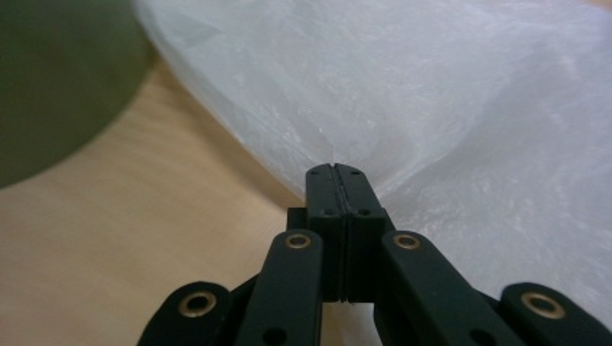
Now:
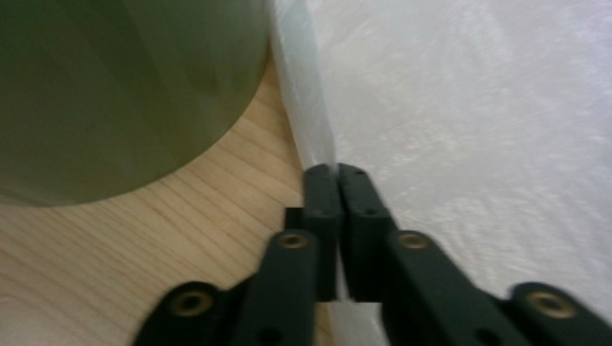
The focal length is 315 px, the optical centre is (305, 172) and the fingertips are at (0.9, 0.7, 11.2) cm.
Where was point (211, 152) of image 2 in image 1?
[105, 142]
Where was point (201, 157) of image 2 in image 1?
[95, 146]
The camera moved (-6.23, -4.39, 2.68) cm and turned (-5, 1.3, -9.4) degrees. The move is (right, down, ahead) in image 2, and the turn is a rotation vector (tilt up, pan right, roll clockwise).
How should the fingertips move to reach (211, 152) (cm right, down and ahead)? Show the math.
In image 1: (105, 142)
Lens distortion: small
With the camera's turn undone = (105, 142) rotated by (5, -1.3, 9.4) degrees = (101, 79)
Shift in x = 101 − 211 = -110 px
Pixels from centre = 101 − 305 = -204 px
Depth = (focal length × move right − pixels from centre × move ahead) ÷ shift = (315 × (-6.23) − (-204) × 2.68) ÷ (-110) = (-1962.45 − (-546.72)) ÷ (-110) = -1415.73 ÷ (-110) = 12.9 cm
Right of the camera = (x − centre x) × depth ÷ focal length = (211 − 305) × 12.9 ÷ 315 = -3.8 cm
Down from the camera = (y − centre y) × depth ÷ focal length = (152 − 172) × 12.9 ÷ 315 = -0.8 cm
Offset = (right, down, depth) − fingertips = (-3.8, -0.8, 12.9) − (0.9, 0.7, 11.2) = (-4.7, -1.5, 1.7) cm
Between the fingers? no
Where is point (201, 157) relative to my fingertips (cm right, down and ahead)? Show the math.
In image 1: (95, 146)
Lens distortion: small
With the camera's turn undone = (95, 146) rotated by (5, -1.3, 9.4) degrees = (91, 82)
Shift in x = 91 − 201 = -110 px
Pixels from centre = 91 − 305 = -214 px
Depth = (focal length × move right − pixels from centre × move ahead) ÷ shift = (315 × (-6.23) − (-214) × 2.68) ÷ (-110) = (-1962.45 − (-573.52)) ÷ (-110) = -1388.93 ÷ (-110) = 12.6 cm
Right of the camera = (x − centre x) × depth ÷ focal length = (201 − 305) × 12.6 ÷ 315 = -4.2 cm
Down from the camera = (y − centre y) × depth ÷ focal length = (157 − 172) × 12.6 ÷ 315 = -0.6 cm
Offset = (right, down, depth) − fingertips = (-4.2, -0.6, 12.6) − (0.9, 0.7, 11.2) = (-5.1, -1.3, 1.4) cm
Between the fingers? no
